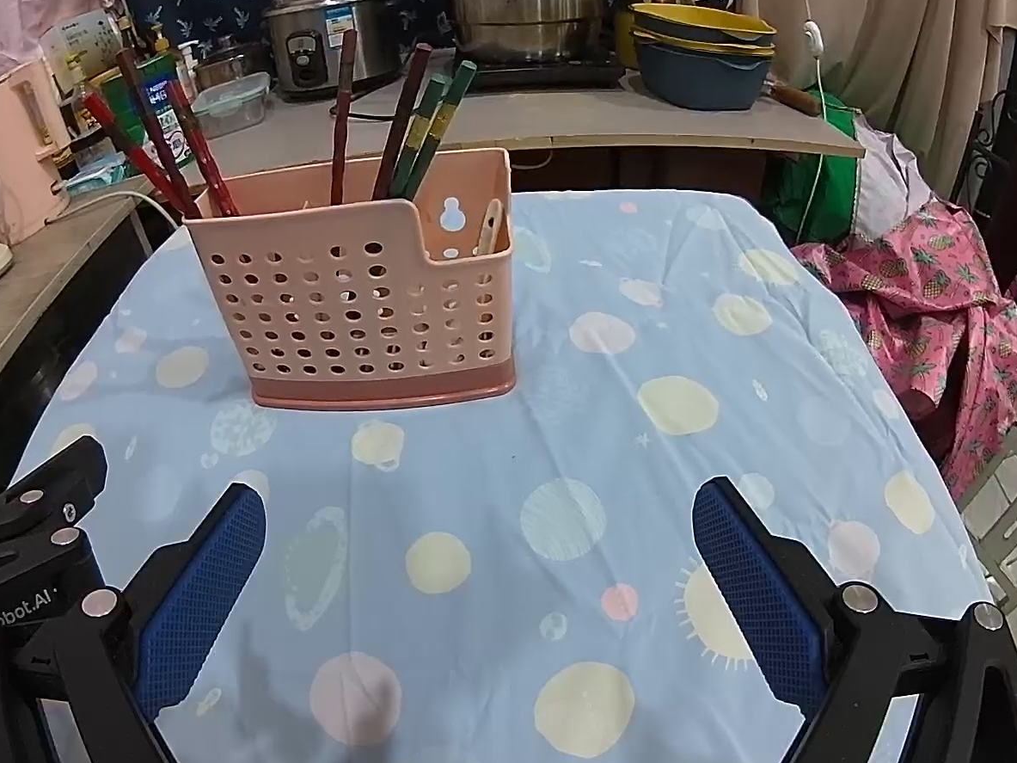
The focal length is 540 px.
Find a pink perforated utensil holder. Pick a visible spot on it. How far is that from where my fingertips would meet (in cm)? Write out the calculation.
Where the fingertips would meet: at (485, 487), depth: about 12.9 cm
Pink perforated utensil holder: at (359, 303), depth: about 29.3 cm
Ahead = object depth - fingertip depth = 29.3 - 12.9 = 16.4 cm
Right of the fingertips: about -6.9 cm
Down from the fingertips: about -5.7 cm
Total distance = sqrt(ahead^2 + right^2 + down^2) = sqrt(16.4^2 + (-6.9)^2 + (-5.7)^2) = 18.7 cm
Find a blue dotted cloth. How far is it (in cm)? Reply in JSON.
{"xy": [479, 656], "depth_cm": 22.1}
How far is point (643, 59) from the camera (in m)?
0.723
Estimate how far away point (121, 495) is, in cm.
29.1
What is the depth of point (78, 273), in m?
0.602
